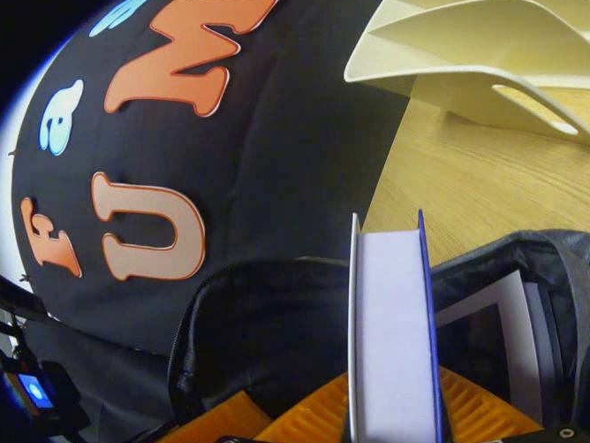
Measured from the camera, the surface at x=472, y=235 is 25.7 centimetres away.
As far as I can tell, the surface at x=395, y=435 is 7.3 centimetres from the camera.
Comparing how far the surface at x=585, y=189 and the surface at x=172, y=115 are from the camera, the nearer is the surface at x=585, y=189.
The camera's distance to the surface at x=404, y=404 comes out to 8.1 centimetres.
